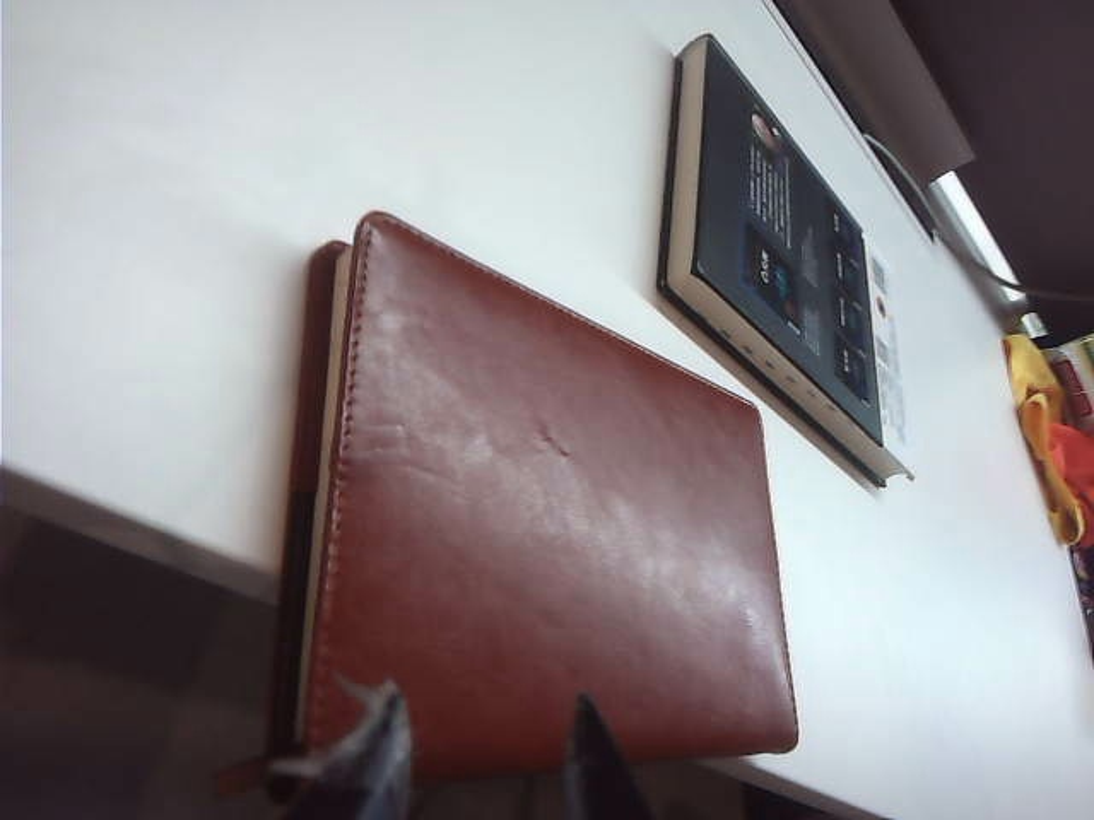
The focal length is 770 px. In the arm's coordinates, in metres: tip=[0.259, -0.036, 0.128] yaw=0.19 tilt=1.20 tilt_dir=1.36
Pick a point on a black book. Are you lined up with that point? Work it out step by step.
Black book: pixel (787, 257)
Where the gripper would land if lowered straight down: (144, 770)
Offset right in the picture ≈ 0.255 m
Offset up in the picture ≈ 0.277 m
Picture right, in the arm's axes = (cos(yaw), sin(yaw)) = (cos(0.19), sin(0.19)) = (0.982, 0.189)
Picture up, in the arm's axes = (-sin(yaw), cos(yaw)) = (-0.189, 0.982)
Move = offset right × picture right + offset up × picture up = 0.255 × (0.982, 0.189) + 0.277 × (-0.189, 0.982) = (0.198, 0.320) m
Goal = tip + move = (0.259, -0.036) + (0.198, 0.320) = (0.457, 0.284) m
Length of the move = √(0.198² + 0.320²) = 0.376 m
Lined up (within 0.02 m)? 0.376 ≥ 0.02, so no
